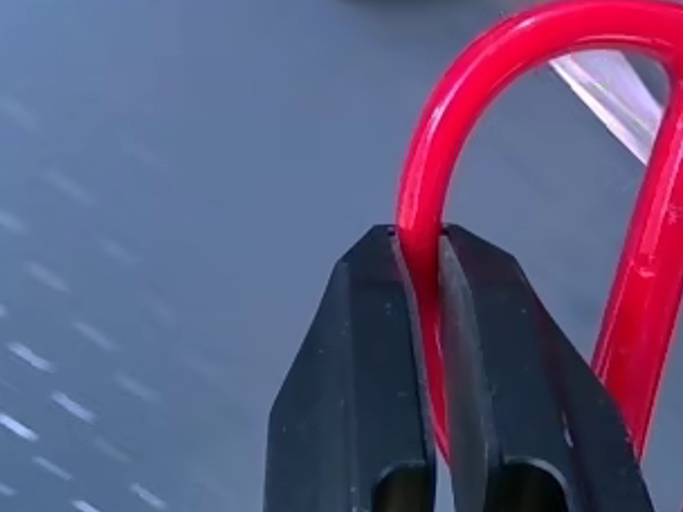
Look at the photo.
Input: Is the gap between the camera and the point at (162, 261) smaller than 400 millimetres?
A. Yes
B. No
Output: A.
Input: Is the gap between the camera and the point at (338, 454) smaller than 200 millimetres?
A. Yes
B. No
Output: A.
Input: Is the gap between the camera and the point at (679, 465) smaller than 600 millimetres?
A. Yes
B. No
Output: A.
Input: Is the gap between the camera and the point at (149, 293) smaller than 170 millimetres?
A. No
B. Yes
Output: A.
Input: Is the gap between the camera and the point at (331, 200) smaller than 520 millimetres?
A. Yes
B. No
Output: A.
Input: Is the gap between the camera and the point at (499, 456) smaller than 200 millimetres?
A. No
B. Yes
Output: B.
